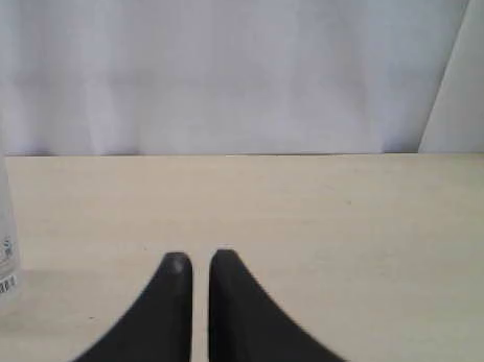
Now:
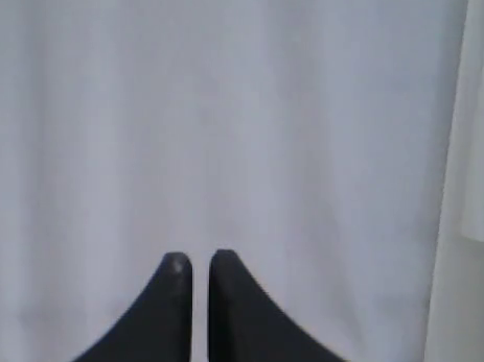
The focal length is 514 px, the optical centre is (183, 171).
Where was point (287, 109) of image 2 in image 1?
out of view
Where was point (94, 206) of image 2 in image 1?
out of view
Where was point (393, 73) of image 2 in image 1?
out of view
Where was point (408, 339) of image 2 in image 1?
[413, 112]
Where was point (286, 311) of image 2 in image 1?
[292, 82]
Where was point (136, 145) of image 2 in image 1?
out of view
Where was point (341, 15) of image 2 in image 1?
out of view
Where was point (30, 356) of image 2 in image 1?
[30, 121]
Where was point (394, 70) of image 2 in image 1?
out of view
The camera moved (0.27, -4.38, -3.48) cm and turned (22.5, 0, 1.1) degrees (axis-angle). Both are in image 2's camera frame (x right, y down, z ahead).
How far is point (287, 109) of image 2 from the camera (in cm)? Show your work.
In image 1: out of view, so can't triangulate
Depth by eye ≈ 64.9 cm
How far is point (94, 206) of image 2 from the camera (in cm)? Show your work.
In image 1: out of view, so can't triangulate
Depth by eye ≈ 66.6 cm
